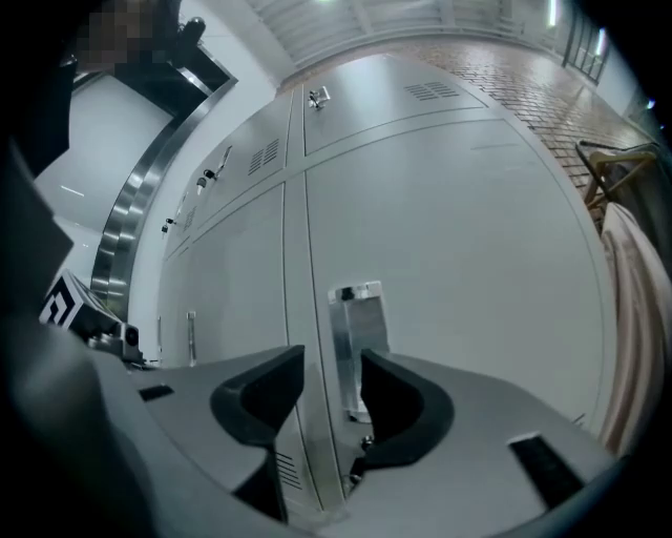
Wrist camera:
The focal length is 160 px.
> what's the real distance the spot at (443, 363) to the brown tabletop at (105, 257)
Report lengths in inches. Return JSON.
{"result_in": null}
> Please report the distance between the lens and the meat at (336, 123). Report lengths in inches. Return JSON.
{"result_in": null}
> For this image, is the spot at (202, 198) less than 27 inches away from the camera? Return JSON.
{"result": true}
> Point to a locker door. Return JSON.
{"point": [471, 231]}
